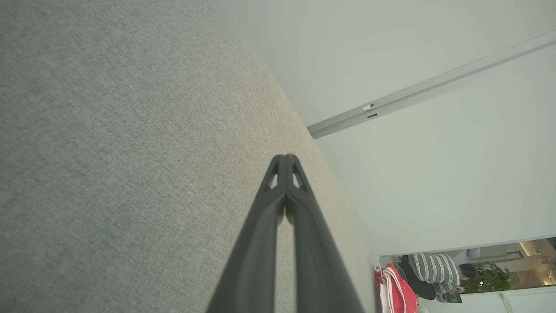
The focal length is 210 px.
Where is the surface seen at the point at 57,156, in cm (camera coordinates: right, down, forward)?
(-12.4, 0.4, 11.4)

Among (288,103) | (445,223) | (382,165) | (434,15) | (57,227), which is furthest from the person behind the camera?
(445,223)

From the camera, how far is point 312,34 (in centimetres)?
62.3

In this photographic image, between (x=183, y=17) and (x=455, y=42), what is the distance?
693 millimetres

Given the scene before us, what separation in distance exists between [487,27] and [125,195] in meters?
0.828

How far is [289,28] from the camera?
62.4 cm

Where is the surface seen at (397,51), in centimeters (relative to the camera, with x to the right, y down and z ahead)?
(34.7, -28.6, 60.7)

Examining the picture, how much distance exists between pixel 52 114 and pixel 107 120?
2.7cm

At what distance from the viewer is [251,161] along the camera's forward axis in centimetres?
25.0

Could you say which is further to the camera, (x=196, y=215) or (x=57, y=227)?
(x=196, y=215)

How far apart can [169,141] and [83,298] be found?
0.110 metres

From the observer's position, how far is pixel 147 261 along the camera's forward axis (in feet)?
0.449

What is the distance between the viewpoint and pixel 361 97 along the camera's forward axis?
28.21 inches

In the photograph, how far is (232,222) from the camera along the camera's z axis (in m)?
0.201

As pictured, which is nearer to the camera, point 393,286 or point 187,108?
point 187,108

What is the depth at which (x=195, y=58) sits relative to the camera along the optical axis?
8.94 inches

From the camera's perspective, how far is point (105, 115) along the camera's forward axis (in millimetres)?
139
